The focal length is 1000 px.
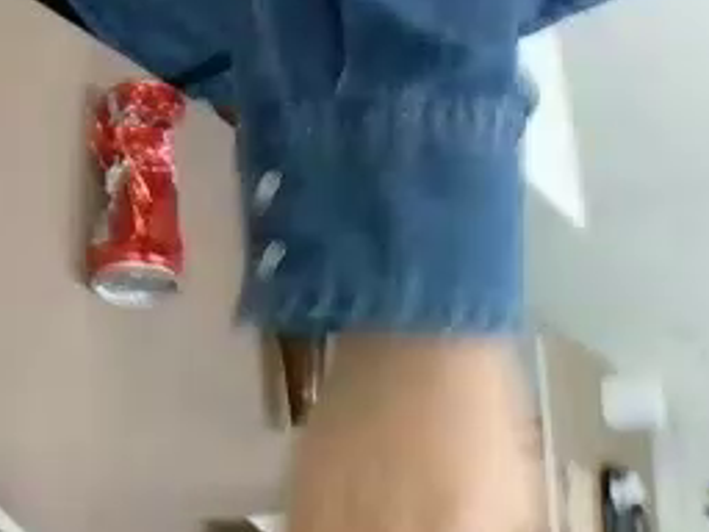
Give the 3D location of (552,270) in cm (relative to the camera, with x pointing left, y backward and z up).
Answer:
(-79.3, -398.4, -0.6)

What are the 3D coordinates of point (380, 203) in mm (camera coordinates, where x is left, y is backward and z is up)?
(-9, -353, 22)

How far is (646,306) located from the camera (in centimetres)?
376.0

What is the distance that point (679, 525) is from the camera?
11.489ft

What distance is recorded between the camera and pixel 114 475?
22.49 inches

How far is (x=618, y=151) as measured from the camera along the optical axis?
3.837 meters

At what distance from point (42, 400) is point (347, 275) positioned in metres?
0.256

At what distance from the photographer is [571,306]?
3.913 meters

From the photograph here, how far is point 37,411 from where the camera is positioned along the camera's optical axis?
524 mm

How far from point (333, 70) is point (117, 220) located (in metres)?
0.258

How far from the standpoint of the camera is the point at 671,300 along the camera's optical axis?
3.723 metres

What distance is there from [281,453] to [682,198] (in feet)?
11.009

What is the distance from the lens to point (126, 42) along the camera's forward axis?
0.719 m

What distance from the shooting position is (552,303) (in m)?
3.959

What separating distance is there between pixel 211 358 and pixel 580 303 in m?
3.365

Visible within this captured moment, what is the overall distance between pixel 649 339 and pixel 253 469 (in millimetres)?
3260

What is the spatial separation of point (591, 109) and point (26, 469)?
11.196ft

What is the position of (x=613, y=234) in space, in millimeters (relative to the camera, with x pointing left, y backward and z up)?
(-1021, -3889, 141)

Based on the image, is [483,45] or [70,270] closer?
[483,45]
